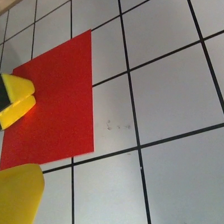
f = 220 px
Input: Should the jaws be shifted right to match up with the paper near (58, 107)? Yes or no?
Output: No.
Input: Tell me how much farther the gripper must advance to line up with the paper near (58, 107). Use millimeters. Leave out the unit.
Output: 219
